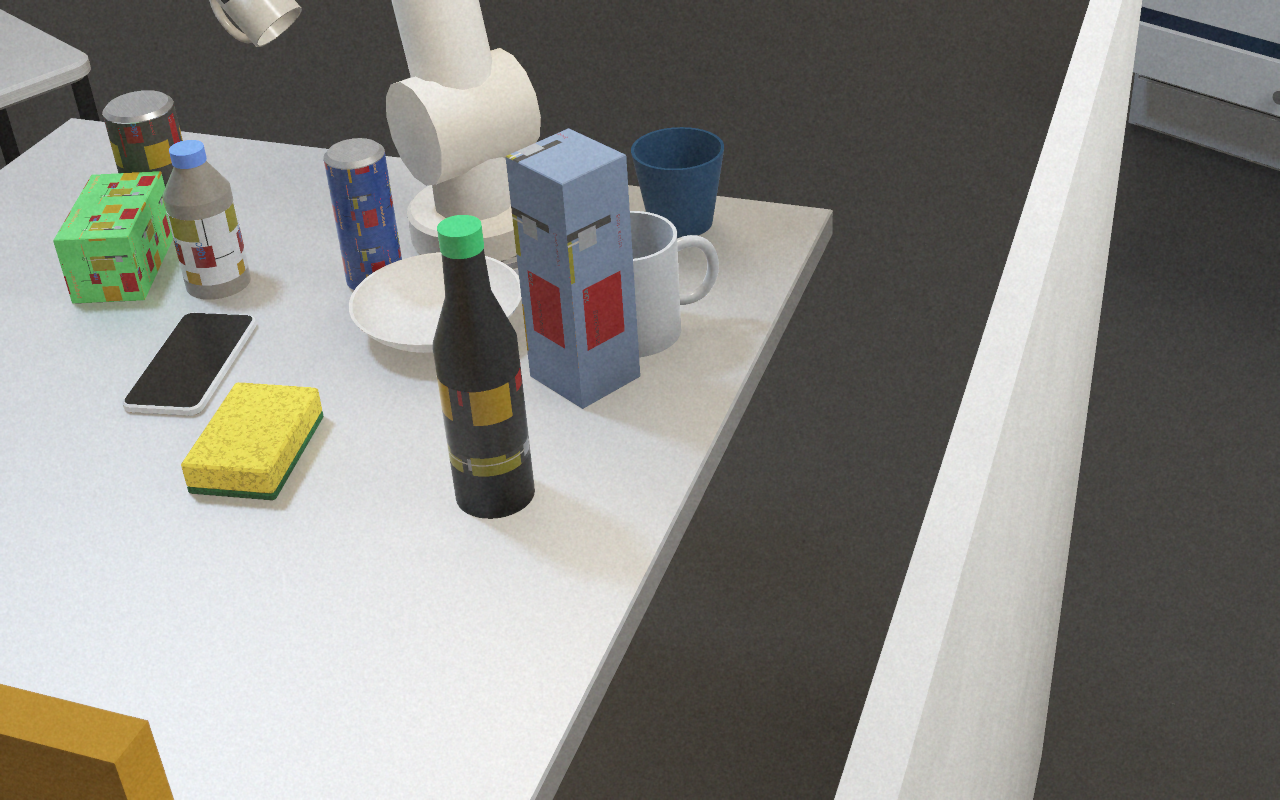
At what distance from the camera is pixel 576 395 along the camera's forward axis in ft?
4.277

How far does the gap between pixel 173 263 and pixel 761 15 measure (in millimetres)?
2400

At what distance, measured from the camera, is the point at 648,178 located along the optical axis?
1483mm

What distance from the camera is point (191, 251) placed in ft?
4.748

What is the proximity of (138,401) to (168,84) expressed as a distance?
241.3 centimetres

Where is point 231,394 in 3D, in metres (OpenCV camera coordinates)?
(-0.327, -0.004, 1.299)

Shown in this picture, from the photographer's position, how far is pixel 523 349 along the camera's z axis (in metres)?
1.382

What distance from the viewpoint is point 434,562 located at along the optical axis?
1164 mm

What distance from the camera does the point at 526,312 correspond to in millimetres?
1306

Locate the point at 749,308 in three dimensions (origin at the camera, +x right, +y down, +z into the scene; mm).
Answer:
(95, -80, 1415)

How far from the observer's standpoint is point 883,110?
3.271 meters

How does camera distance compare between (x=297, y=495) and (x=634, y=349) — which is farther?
(x=634, y=349)

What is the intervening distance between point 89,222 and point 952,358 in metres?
1.470

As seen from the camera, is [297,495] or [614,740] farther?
[614,740]

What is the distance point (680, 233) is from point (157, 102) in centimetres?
51.1

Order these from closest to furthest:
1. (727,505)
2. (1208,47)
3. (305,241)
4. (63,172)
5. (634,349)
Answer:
(634,349)
(305,241)
(63,172)
(727,505)
(1208,47)

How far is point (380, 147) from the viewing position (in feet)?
4.628

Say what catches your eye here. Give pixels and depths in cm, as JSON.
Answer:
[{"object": "box", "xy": [575, 265], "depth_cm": 123.2}]
